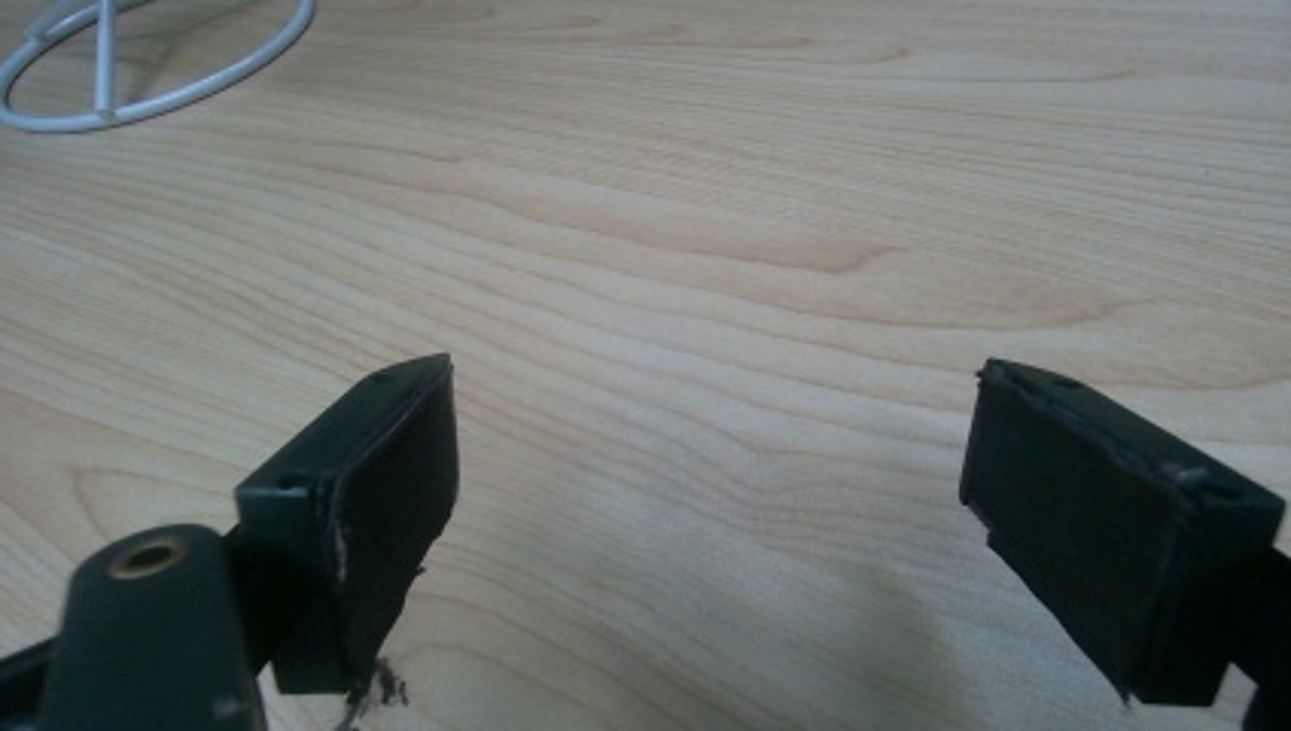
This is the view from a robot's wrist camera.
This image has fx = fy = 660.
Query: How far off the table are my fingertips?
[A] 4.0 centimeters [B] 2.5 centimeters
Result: B
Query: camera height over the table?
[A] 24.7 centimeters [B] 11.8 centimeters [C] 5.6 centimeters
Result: B
